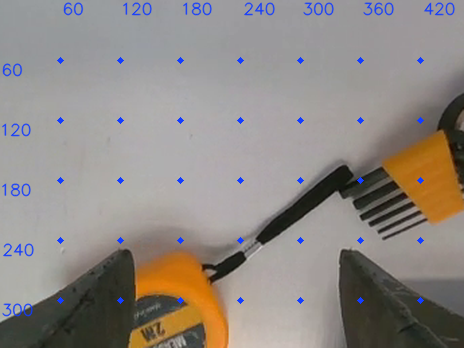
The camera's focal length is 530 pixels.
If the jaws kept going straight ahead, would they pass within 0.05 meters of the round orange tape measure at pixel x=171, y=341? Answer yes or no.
No.
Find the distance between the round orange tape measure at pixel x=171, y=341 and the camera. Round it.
Depth: 0.23 meters.
